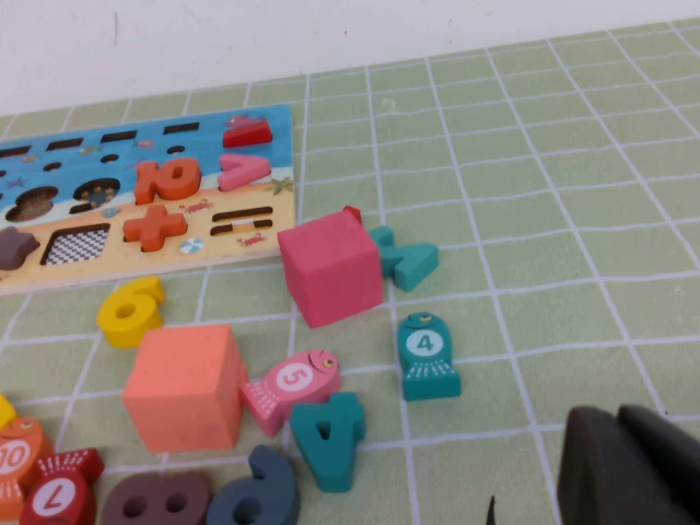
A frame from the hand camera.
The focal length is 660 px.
- Which half of the photo should I crop off to keep the part of the board at (67, 196), left or right?
- Right
- If the photo were cut vertically halfway between the orange cube at (181, 398) and the magenta cube at (329, 252), would the orange cube at (181, 398) be on the right or left piece?
- Left
- Would lifting the orange cube at (181, 398) straight up in the picture leave it on the left side of the image?
- Yes
- If this photo were rotated 180 degrees, which would then sit nearer the top edge, the magenta cube at (329, 252) or the orange cube at (181, 398)?
- The orange cube
